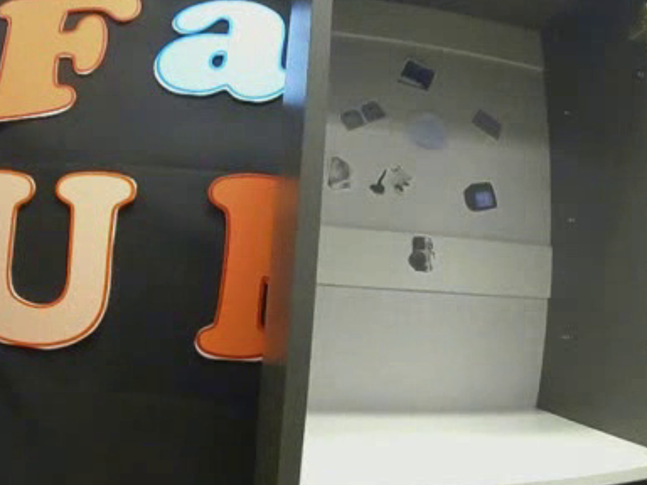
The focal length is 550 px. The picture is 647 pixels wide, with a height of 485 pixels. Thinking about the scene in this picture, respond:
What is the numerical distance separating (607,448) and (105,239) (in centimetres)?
73.6

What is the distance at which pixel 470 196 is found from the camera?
2.288ft

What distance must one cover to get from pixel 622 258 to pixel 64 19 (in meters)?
0.976

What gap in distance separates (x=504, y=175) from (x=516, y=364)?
29.1cm

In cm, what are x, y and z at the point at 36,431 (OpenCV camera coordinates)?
(-45.4, 33.9, 71.9)

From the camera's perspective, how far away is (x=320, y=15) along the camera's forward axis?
0.371 metres

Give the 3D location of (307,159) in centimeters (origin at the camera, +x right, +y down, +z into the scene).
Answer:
(-1.0, -6.3, 35.2)

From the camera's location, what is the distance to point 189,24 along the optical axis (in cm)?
86.7

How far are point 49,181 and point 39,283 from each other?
0.189 metres

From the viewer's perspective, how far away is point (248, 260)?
784 mm

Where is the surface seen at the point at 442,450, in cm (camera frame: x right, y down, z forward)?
(11.3, 21.5, 45.3)

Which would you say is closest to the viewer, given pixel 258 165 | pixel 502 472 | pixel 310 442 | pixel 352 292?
pixel 502 472

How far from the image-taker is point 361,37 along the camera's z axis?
0.698 meters

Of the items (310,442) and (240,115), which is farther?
(240,115)

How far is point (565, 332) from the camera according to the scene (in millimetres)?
637

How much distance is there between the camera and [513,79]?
72.6 centimetres

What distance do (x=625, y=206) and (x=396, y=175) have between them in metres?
0.290

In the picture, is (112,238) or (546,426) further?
(112,238)

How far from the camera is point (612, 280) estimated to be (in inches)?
21.58

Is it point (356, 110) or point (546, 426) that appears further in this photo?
point (356, 110)

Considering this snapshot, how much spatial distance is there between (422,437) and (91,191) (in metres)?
0.618

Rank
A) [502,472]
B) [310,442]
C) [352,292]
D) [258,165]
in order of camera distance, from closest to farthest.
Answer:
1. [502,472]
2. [310,442]
3. [352,292]
4. [258,165]

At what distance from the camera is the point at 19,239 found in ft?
2.479
